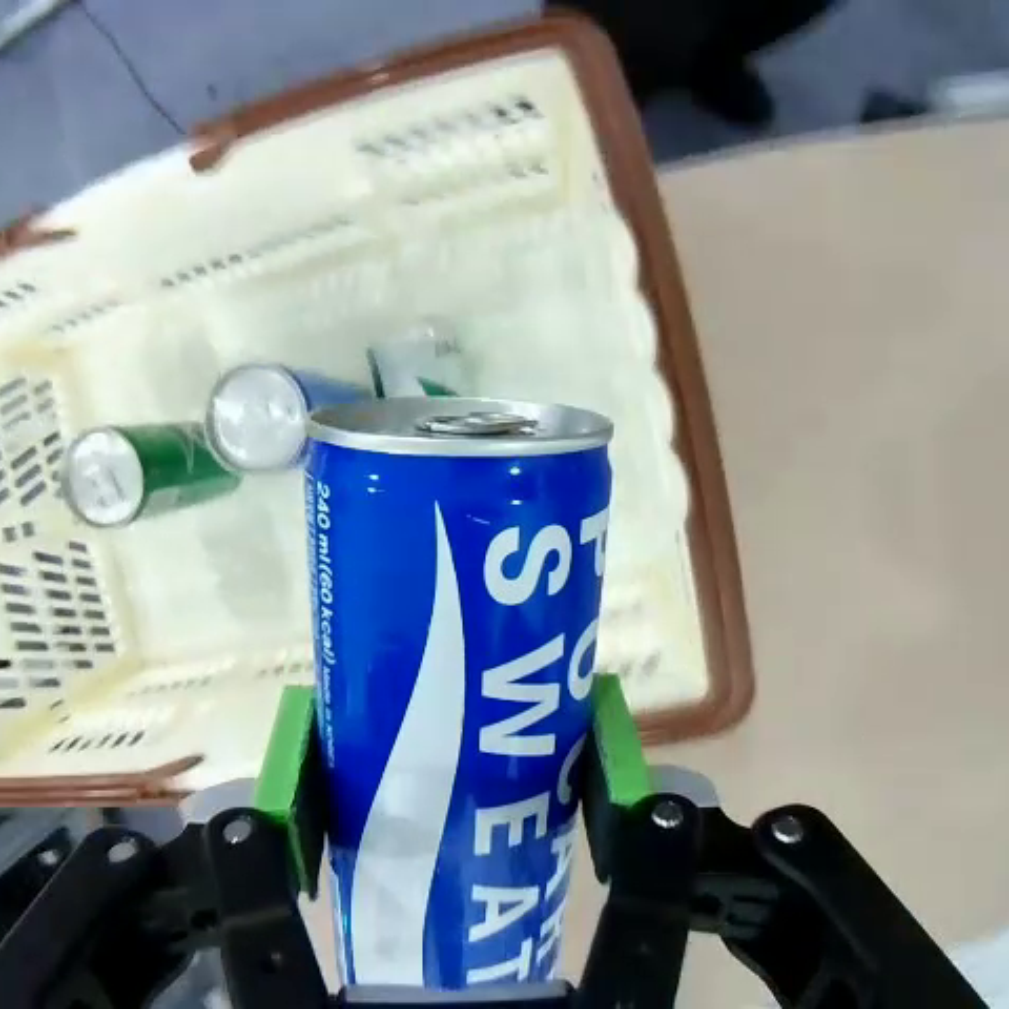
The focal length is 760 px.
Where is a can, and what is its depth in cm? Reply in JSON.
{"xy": [457, 696], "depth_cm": 11.0}
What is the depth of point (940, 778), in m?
0.433
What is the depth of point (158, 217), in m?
0.299
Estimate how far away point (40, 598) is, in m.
0.423
